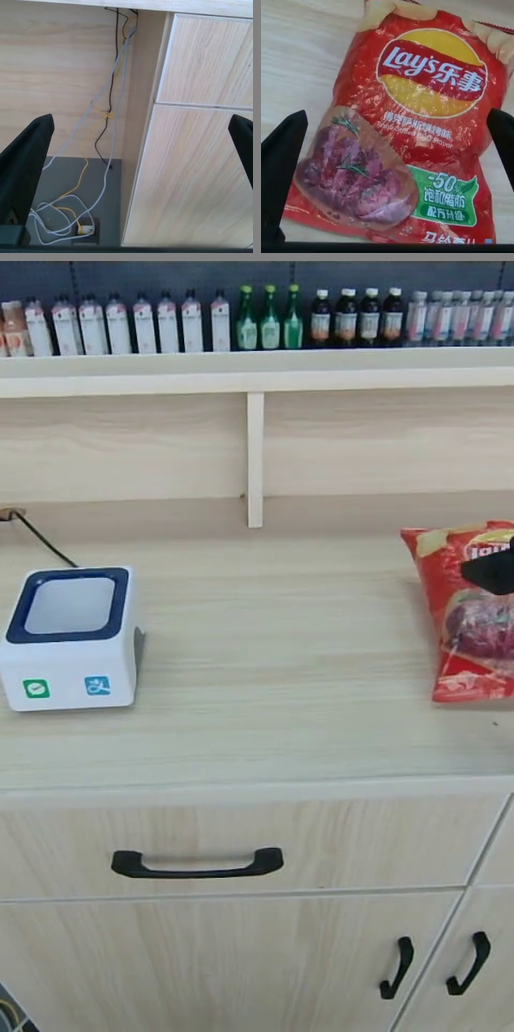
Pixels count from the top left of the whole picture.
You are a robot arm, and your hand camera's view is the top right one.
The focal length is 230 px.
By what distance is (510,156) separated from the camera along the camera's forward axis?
0.10 metres

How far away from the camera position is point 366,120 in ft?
0.52

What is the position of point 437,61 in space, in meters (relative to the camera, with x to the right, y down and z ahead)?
(0.038, -0.049, 0.179)

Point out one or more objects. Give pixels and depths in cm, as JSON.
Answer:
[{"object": "crisp bag", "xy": [425, 126], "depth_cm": 15.9}]

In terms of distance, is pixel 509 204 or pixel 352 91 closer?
pixel 352 91

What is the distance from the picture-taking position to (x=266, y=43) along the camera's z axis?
0.24 metres

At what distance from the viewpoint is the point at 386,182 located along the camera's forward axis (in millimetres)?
146

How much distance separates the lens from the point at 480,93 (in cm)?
17.4

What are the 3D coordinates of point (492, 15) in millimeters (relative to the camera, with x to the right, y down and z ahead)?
(145, -154, 325)

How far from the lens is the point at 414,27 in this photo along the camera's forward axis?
190 millimetres

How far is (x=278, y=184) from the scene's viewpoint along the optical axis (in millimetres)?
85

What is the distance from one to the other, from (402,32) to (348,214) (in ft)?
0.46

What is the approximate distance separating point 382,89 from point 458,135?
0.203 feet

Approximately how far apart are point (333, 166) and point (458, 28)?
15.1cm

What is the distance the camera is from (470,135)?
0.16 m

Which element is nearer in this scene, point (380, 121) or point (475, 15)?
point (380, 121)

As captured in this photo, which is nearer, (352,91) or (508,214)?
(352,91)

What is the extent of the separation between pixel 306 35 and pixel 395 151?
17.8 cm
